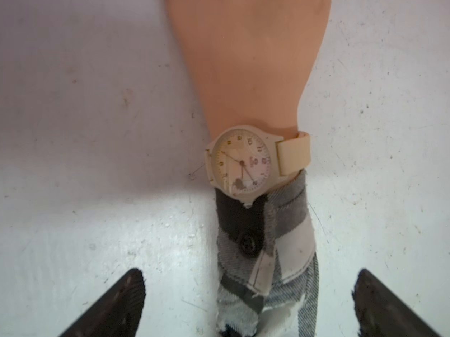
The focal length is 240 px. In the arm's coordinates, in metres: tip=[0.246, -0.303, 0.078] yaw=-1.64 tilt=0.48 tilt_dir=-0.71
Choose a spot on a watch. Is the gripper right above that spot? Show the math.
Watch: pixel (240, 163)
Where the gripper would land: (229, 253)
Error right in the image ~ 0.004 m
Error up in the image ~ 0.041 m
Image right, in the arm's axes = (cos(yaw), sin(yaw)) = (cos(-1.64), sin(-1.64)) = (-0.069, -0.998)
Image up, in the arm's axes = (-sin(yaw), cos(yaw)) = (0.998, -0.069)
Move = error right * image right + error up * image up = 0.004 * (-0.069, -0.998) + 0.041 * (0.998, -0.069) = (0.041, -0.007) m
New position = tip + move = (0.246, -0.303) + (0.041, -0.007) = (0.287, -0.310) m
Length of the move = sqrt(0.041**2 + (-0.007)**2) = 0.042 m
Lined up (within 0.02 m)? 0.042 >= 0.02, so no
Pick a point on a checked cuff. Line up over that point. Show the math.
Checked cuff: pixel (272, 228)
Where the gripper would land: (229, 253)
Error right in the image ~ 0.019 m
Error up in the image ~ 0.012 m
Image right, in the arm's axes = (cos(yaw), sin(yaw)) = (cos(-1.64), sin(-1.64)) = (-0.069, -0.998)
Image up, in the arm's axes = (-sin(yaw), cos(yaw)) = (0.998, -0.069)
Move = error right * image right + error up * image up = 0.019 * (-0.069, -0.998) + 0.012 * (0.998, -0.069) = (0.011, -0.020) m
New position = tip + move = (0.246, -0.303) + (0.011, -0.020) = (0.257, -0.323) m
Length of the move = sqrt(0.011**2 + (-0.020)**2) = 0.023 m
Lined up before moving (within 0.02 m)? 0.023 >= 0.02, so no
